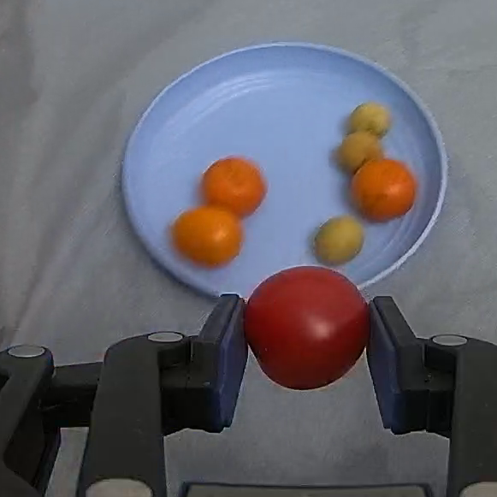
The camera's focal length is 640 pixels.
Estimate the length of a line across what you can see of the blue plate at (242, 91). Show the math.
True span ≈ 19.9 cm
Edge pixels: (121, 178), (446, 158)
Apparent span = √((446 - 121)² + (178 - 158)²) = 326 px
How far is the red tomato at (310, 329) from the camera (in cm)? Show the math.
True span ≈ 2.8 cm
Edge pixels: (281, 271), (336, 381)
Apparent span = √((336 - 281)² + (381 - 271)²) = 123 px
Depth = focal length · true span / apparent span = 640 · 2.8 / 123 = 14.6 cm
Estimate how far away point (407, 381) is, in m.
0.10
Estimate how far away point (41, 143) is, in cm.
42.1
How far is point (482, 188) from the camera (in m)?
0.40
